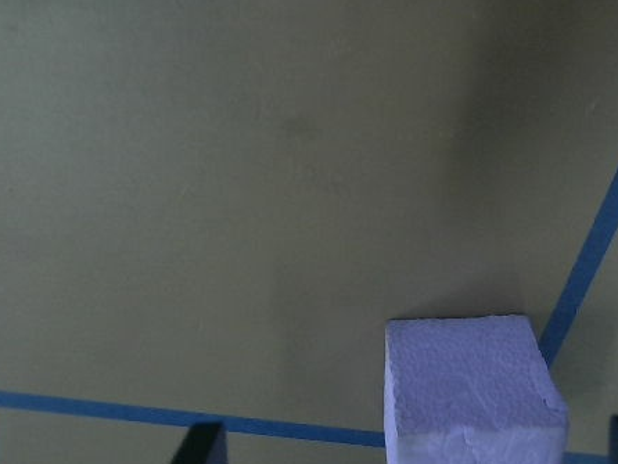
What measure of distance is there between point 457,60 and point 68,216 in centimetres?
14.9

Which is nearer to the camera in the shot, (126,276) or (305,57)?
(305,57)

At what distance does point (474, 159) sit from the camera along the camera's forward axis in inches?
8.69

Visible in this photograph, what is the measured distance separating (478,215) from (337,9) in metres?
0.091

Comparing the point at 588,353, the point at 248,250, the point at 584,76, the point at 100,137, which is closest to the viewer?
the point at 584,76

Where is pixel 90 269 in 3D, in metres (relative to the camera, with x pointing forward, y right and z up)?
(0.254, -0.083, -0.014)

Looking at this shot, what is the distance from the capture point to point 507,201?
0.229 metres

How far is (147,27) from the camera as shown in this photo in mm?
202

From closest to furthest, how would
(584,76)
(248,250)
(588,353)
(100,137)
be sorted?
(584,76) < (100,137) < (248,250) < (588,353)

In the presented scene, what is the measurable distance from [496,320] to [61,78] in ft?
0.597

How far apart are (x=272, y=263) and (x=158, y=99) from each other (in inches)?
2.95

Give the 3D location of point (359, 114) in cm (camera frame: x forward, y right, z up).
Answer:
(21.4, 1.7, 4.0)

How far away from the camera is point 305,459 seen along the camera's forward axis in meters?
0.311

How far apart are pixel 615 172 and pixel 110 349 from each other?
21.2cm

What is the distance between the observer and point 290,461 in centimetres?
31.2

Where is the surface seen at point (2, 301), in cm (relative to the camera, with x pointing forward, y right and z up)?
(26.5, -12.0, -2.7)

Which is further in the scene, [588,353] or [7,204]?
[588,353]

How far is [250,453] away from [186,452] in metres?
0.185

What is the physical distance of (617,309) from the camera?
0.254 meters

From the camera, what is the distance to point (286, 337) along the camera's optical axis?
0.269m

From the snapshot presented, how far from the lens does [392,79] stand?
8.13 inches

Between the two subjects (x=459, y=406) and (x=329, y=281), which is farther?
(x=329, y=281)

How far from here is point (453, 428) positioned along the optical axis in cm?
21.2
